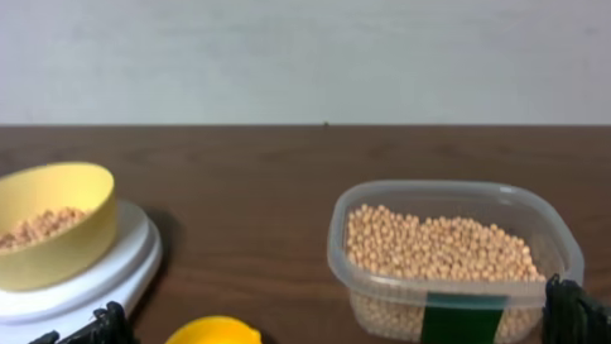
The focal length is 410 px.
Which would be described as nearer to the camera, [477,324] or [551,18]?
[477,324]

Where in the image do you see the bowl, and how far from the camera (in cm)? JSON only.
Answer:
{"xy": [28, 221], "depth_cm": 35.0}

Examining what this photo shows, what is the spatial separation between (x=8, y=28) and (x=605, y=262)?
2.593ft

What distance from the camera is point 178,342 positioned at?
252mm

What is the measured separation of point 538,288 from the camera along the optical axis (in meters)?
0.222

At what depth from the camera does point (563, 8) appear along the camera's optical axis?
19.32 inches

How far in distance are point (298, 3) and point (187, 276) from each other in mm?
367

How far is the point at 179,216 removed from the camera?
0.435 metres

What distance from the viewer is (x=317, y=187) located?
470mm

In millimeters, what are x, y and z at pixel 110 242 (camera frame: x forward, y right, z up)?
(334, -156, -57)

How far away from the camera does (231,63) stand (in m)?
0.588

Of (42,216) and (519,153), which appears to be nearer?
(42,216)

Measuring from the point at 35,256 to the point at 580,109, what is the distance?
2.089 ft

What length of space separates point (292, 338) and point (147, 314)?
0.118 meters

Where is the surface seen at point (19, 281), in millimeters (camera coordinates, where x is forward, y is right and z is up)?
(285, -196, -75)

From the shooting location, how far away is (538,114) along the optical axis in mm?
559

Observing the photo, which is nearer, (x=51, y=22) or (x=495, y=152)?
(x=495, y=152)

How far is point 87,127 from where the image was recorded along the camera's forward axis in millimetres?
670
